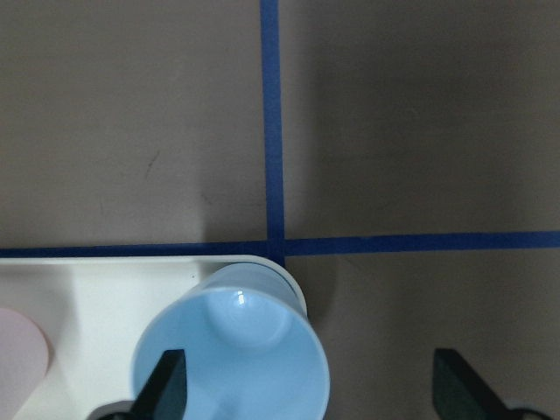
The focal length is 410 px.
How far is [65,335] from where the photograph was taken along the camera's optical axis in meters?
0.238

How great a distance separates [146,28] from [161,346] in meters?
0.166

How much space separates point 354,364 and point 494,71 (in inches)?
7.31

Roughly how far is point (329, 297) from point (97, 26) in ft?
0.652

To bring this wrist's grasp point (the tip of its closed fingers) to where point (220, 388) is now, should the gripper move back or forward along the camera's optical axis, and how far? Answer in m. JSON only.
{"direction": "forward", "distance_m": 0.044}

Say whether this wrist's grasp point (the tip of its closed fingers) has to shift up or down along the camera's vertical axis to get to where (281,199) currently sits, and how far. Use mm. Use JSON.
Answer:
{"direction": "up", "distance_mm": 65}

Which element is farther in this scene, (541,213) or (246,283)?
(541,213)

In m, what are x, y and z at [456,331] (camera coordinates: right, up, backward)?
(0.103, -0.071, -0.241)

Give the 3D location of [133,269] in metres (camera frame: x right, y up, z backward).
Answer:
(-0.086, -0.033, -0.234)

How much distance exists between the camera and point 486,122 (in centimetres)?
22.7

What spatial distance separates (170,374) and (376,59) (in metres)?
0.187

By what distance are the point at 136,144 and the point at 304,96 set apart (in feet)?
0.320

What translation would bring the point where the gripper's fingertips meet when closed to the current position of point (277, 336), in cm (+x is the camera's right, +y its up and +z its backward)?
(-1.5, -1.5, -7.6)

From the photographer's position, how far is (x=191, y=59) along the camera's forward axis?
0.728 feet

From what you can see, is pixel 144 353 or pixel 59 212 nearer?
pixel 144 353

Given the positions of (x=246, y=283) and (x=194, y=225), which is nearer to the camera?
(x=246, y=283)

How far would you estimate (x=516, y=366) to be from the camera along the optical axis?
0.801ft

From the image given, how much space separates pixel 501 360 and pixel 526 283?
4.9 centimetres

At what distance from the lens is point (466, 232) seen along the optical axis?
23.4 cm

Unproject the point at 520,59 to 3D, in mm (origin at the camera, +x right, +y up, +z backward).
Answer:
(131, 84, -223)

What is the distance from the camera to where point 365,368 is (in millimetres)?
244

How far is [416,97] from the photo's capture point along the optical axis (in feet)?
0.738

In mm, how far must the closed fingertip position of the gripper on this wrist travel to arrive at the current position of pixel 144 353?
68

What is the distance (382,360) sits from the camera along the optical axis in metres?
0.243

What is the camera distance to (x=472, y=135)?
0.746 ft
